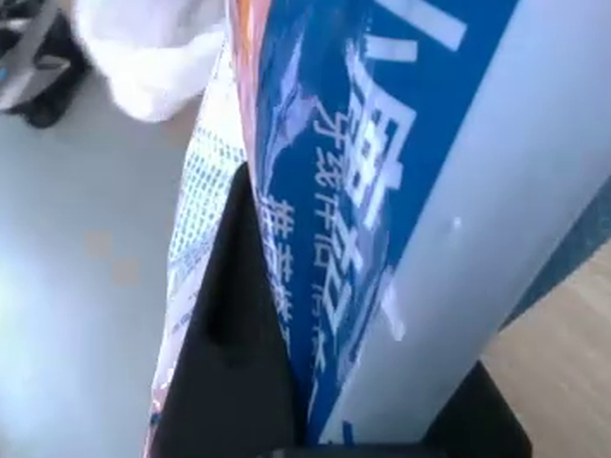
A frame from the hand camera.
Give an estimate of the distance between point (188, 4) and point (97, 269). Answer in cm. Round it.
Approximately 131cm.
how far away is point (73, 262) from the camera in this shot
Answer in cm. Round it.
175cm.
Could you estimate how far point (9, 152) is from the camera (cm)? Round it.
Approximately 215cm.
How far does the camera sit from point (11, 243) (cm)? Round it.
Its depth is about 195cm.
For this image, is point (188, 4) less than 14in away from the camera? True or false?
false
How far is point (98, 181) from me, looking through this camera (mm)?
Estimated at 1808mm.
